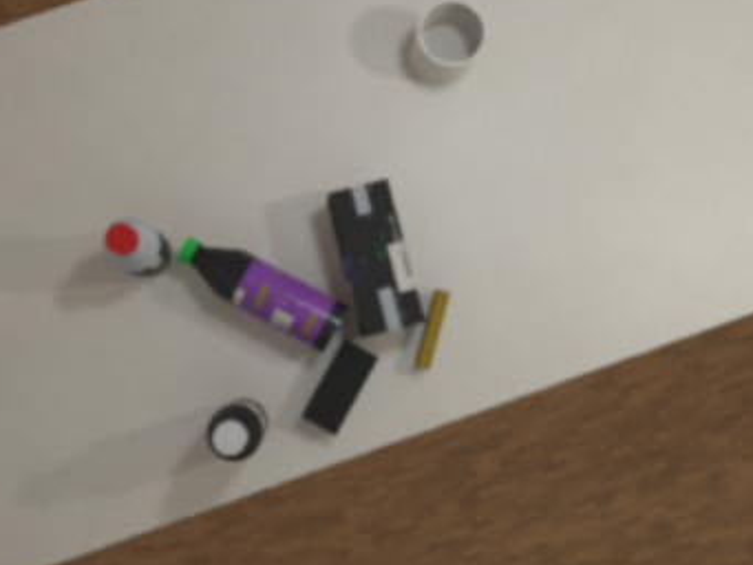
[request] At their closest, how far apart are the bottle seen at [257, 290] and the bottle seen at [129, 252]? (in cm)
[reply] Roughly 1.2 cm
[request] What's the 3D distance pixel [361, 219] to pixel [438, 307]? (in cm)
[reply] Roughly 13.0 cm
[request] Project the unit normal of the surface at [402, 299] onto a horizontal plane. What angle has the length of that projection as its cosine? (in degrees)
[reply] Roughly 90°
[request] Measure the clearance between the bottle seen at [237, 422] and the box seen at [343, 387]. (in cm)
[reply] Roughly 3.7 cm
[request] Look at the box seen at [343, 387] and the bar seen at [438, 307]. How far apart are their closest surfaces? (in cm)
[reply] Roughly 4.2 cm
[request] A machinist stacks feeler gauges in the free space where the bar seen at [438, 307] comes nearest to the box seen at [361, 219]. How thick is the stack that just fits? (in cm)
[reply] Roughly 0.9 cm
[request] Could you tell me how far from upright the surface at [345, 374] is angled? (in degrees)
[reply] Roughly 90°
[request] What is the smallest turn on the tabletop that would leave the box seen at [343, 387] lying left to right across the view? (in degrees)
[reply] Roughly 61°
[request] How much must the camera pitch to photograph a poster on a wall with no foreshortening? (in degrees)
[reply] Roughly 83°
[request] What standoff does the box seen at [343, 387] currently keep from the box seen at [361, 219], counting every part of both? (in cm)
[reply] Roughly 1.0 cm
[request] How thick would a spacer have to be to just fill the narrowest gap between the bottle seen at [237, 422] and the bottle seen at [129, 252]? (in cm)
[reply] Roughly 16.1 cm
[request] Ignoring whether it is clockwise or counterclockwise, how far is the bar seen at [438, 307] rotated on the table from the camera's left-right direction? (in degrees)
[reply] Roughly 75°
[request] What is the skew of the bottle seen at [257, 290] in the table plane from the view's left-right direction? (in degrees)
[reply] Roughly 28°
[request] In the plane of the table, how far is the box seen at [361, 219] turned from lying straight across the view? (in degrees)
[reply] Roughly 75°
